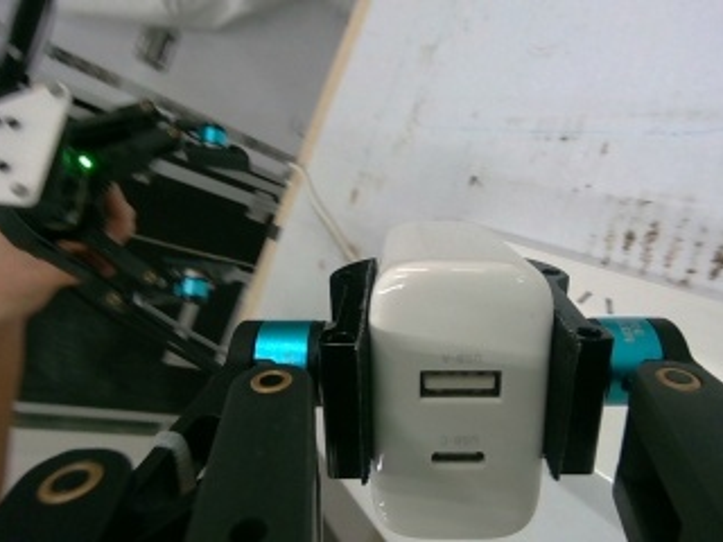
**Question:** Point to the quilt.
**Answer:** This image doesn't seem to have a quilt in it.

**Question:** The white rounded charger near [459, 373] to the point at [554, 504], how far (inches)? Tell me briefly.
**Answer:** 8.3 in

